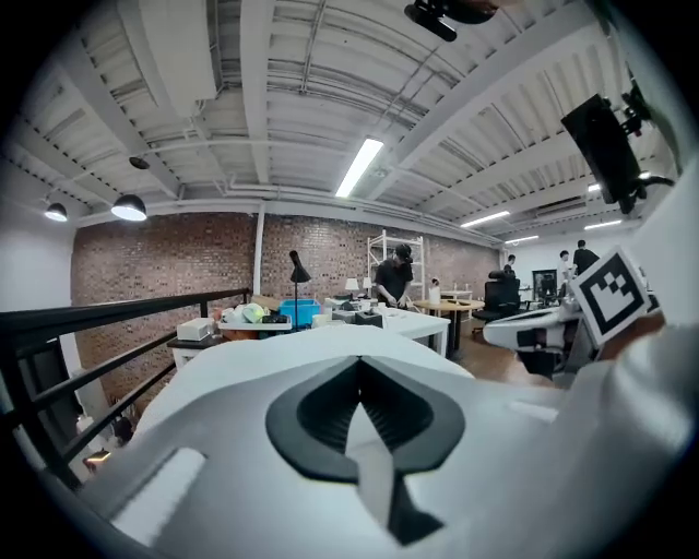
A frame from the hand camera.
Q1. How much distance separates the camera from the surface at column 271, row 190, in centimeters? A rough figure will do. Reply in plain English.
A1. The camera sees the surface at column 271, row 190 at a depth of 245 cm.

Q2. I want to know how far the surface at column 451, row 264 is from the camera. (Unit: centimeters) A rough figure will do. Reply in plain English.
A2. The surface at column 451, row 264 has a depth from the camera of 447 cm.

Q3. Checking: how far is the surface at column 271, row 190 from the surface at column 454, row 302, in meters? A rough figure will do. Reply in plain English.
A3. The distance from the surface at column 271, row 190 to the surface at column 454, row 302 is 3.33 m.

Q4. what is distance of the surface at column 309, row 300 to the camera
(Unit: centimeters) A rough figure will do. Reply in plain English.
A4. The camera is separated from the surface at column 309, row 300 by 153 cm.

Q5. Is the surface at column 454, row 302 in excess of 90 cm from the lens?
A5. Yep.

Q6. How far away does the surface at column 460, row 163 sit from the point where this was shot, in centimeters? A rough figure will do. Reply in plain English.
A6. The range from the camera to the surface at column 460, row 163 is 219 cm.

